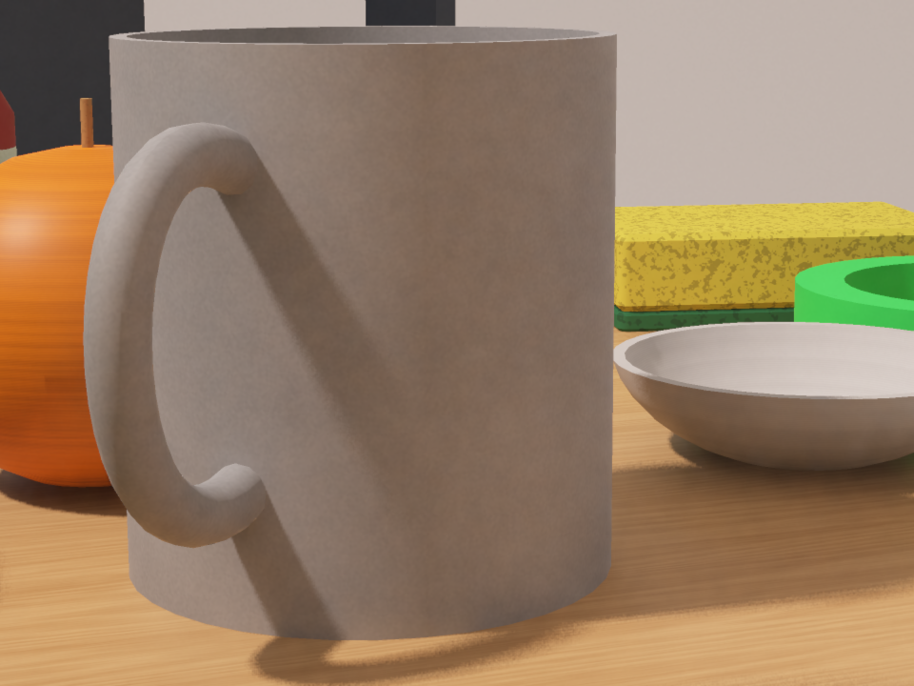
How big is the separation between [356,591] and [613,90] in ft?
0.319

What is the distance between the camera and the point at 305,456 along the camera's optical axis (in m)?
0.317

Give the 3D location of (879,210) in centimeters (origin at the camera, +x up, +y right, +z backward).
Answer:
(4.3, 13.8, -63.8)

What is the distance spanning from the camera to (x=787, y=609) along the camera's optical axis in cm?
33.7

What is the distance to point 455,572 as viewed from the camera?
12.72 inches

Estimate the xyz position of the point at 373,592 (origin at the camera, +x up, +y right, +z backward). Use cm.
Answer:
(-4.1, -1.4, -32.1)

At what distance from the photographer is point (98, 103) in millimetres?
3353

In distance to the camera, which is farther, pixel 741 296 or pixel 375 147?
pixel 741 296

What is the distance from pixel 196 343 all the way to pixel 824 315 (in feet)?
0.768

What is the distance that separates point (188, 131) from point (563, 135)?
6.4 centimetres

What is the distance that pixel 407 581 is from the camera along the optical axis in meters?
0.321

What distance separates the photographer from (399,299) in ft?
1.023

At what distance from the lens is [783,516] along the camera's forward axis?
393 mm

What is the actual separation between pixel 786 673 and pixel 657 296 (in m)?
0.289

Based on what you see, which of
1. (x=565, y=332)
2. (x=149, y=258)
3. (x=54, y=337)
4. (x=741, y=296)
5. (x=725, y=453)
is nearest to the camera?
(x=149, y=258)

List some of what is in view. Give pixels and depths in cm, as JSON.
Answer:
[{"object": "sponge", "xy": [738, 257], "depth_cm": 58.8}]

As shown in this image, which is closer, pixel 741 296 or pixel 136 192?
pixel 136 192

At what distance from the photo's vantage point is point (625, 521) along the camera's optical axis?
0.390 meters
